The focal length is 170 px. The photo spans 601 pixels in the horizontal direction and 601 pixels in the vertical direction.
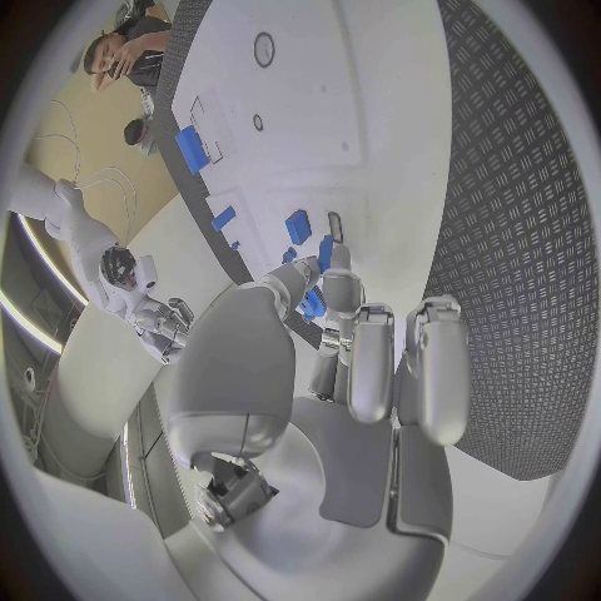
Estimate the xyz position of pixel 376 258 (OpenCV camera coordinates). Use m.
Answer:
(0.059, -0.029, 0.129)

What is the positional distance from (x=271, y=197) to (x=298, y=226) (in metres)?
0.057

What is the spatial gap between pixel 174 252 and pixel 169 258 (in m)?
0.085

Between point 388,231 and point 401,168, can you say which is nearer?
point 401,168

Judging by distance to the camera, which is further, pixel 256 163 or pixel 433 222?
pixel 256 163

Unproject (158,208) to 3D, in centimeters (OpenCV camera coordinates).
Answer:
(-180.0, -94.4, 155.1)

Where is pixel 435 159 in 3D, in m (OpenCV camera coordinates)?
(0.069, -0.060, 0.061)

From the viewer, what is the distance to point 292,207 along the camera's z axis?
157 mm

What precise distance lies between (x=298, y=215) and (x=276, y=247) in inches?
3.98

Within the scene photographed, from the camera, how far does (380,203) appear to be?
99 millimetres

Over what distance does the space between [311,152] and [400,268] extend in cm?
9.6

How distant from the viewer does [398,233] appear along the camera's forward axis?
0.102 m

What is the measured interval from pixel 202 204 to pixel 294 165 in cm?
41.5

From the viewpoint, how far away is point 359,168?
3.64 inches

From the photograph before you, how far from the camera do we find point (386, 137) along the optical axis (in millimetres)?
71

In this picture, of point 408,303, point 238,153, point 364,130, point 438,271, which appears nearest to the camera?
point 364,130

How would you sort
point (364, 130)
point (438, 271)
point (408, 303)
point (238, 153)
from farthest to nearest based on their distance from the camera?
point (238, 153) > point (408, 303) > point (438, 271) > point (364, 130)

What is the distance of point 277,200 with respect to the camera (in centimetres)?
16.8

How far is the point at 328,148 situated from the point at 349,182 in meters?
0.023

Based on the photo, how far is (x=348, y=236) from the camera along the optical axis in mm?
132

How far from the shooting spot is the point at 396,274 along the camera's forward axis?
12.4 centimetres

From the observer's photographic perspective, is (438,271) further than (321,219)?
No

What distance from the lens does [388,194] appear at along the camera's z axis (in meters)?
0.091
